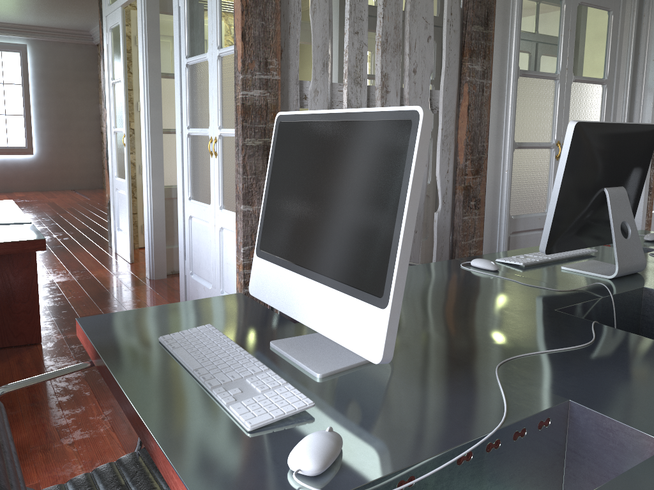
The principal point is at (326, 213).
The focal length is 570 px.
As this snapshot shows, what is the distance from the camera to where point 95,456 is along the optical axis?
6.72ft

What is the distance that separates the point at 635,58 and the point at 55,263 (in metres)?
4.81

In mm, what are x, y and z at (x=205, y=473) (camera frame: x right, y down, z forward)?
(-158, 338, 733)

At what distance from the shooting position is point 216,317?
1347 mm

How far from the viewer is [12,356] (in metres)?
2.93

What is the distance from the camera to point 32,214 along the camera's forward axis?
780 centimetres

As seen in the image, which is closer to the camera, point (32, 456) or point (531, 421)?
point (531, 421)

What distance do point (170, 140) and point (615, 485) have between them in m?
4.22

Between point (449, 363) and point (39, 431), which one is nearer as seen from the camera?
point (449, 363)

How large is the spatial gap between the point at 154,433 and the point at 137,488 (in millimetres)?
424

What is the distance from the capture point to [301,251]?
112 cm

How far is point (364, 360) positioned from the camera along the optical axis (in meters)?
1.09

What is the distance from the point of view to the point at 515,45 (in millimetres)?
3057

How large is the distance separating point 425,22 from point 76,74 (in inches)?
384

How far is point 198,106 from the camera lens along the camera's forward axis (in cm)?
341

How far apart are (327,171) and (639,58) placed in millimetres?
3523

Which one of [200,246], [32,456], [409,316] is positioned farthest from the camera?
[200,246]

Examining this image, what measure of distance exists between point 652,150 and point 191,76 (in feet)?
8.45

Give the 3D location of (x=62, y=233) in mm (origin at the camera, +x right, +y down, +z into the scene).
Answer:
(-2992, 224, 6406)

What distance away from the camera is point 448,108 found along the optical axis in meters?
2.93

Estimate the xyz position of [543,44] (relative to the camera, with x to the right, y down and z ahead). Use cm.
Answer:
(127, -99, 331)

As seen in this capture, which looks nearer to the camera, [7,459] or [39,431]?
[7,459]

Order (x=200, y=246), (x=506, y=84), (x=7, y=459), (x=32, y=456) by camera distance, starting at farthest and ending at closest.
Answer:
(x=200, y=246), (x=506, y=84), (x=32, y=456), (x=7, y=459)
